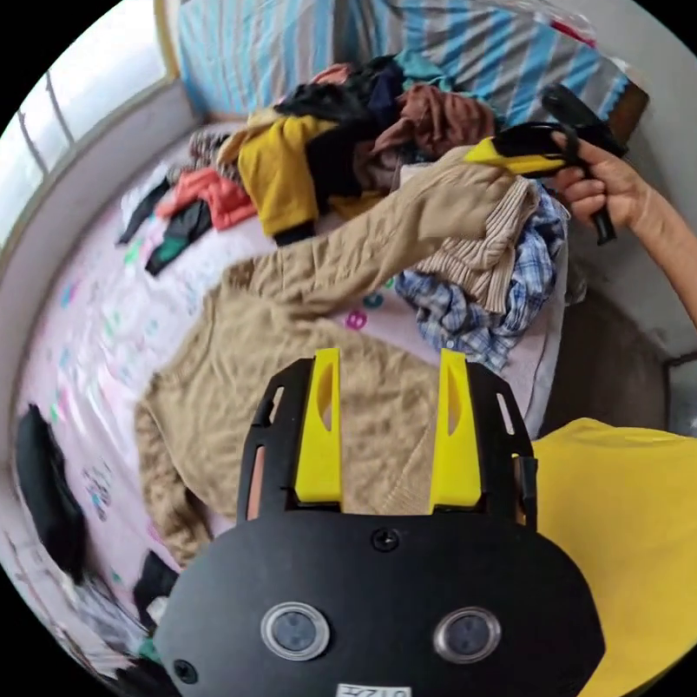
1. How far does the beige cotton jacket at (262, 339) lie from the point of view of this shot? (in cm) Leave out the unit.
50.3
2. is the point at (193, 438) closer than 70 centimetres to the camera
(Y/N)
Y
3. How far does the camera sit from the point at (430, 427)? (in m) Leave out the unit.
0.394
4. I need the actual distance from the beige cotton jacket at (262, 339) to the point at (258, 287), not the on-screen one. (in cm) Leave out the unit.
13.5
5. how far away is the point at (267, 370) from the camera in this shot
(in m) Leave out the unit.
0.474
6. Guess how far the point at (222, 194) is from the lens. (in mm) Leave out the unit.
611
